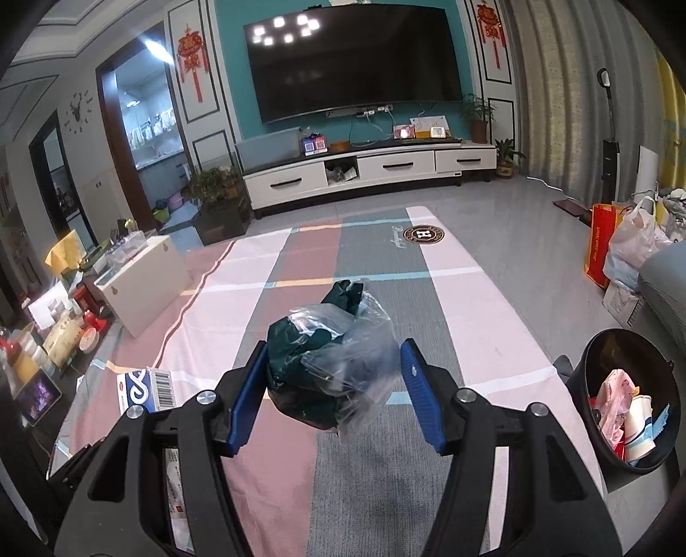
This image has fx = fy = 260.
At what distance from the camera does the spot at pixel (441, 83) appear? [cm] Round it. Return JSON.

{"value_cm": 164}

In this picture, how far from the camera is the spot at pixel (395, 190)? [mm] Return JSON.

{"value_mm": 1942}

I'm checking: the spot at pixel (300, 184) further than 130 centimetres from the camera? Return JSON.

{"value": true}

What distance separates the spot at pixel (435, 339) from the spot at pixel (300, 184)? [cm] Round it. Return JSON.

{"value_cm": 176}

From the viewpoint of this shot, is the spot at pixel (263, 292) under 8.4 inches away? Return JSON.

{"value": false}

